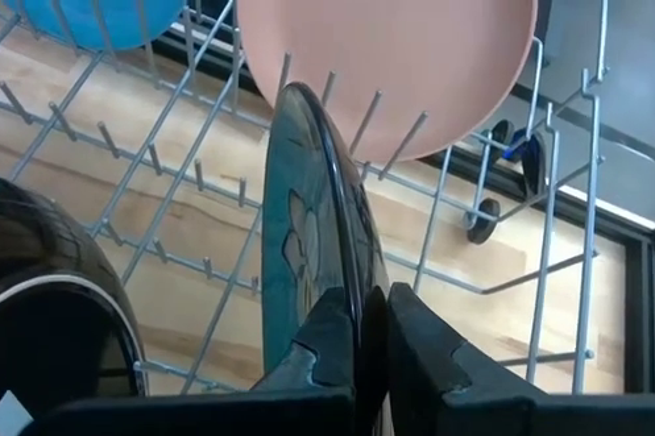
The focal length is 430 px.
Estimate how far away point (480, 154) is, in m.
0.423
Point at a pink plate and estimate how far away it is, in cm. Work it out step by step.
Position in the image: (432, 52)
Opposite edges: (256, 81), (514, 81)
Apparent span = 514 − 256 = 258 px
Real span ≈ 18.9 cm
Depth = focal length × real span ÷ apparent span = 430 × 18.9 ÷ 258 = 31.5 cm
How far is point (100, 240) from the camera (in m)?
0.323
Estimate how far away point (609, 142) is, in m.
1.691
